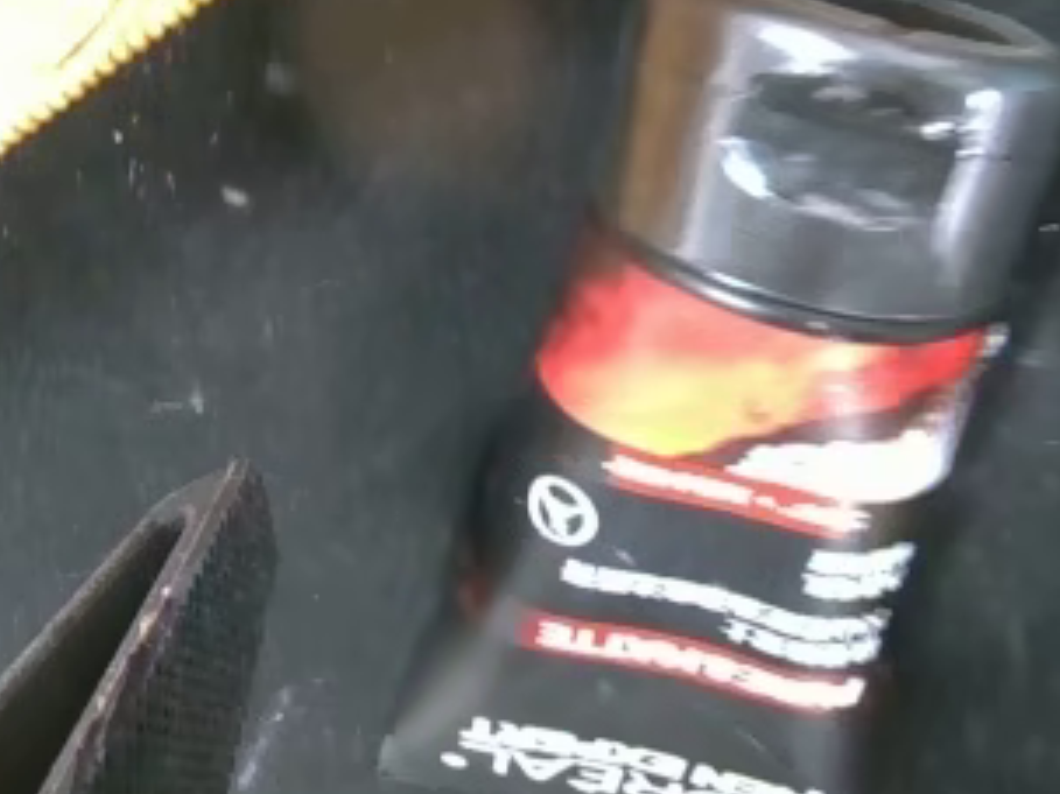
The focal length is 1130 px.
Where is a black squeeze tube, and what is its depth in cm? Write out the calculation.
Position in the image: (725, 449)
Edges: (543, 347), (944, 473)
Apparent span = √((944 - 543)² + (473 - 347)²) = 420 px
Physical span ≈ 4.9 cm
Depth = focal length × physical span / apparent span = 1130 × 4.9 / 420 = 13.2 cm
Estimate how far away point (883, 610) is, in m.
0.144
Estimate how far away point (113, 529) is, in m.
0.175
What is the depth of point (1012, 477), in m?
0.164
